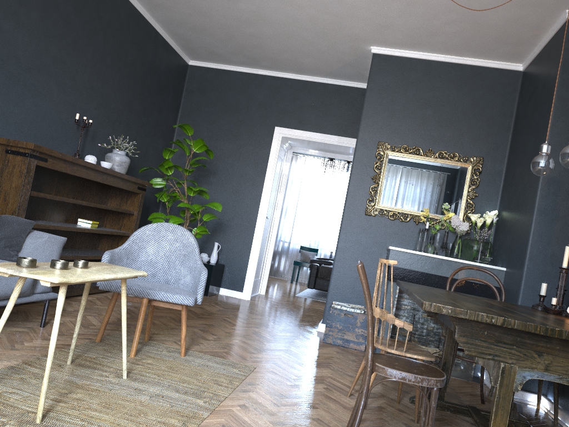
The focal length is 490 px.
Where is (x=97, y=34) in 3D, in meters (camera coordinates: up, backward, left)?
(1.76, -4.63, 1.76)

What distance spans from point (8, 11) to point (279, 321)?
3.59 m

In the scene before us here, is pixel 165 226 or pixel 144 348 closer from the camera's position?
pixel 144 348

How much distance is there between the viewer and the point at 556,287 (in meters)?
3.71

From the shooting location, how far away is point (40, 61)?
396 centimetres

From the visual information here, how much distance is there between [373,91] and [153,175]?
9.69 ft

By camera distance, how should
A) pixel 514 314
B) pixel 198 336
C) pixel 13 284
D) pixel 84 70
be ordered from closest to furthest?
1. pixel 514 314
2. pixel 13 284
3. pixel 198 336
4. pixel 84 70

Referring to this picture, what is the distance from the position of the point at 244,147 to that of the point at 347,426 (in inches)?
183

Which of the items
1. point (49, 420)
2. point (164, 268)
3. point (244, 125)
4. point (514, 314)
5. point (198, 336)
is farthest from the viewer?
point (244, 125)

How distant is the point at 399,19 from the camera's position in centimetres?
446

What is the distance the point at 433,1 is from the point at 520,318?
123 inches

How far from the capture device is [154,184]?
551 centimetres

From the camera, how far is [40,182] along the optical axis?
4.15 m

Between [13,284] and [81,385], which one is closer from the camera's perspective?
[81,385]

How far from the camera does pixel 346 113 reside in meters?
6.32

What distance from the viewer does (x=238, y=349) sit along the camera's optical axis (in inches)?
141

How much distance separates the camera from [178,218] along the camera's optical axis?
531cm

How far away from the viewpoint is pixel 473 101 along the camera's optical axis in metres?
4.97

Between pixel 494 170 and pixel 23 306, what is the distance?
4350mm

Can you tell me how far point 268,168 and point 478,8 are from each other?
316 cm

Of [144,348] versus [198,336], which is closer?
[144,348]

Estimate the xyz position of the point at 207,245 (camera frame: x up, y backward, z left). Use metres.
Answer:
(-0.32, -6.50, 1.02)

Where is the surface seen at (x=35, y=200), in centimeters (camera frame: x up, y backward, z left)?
(18, -414, 209)
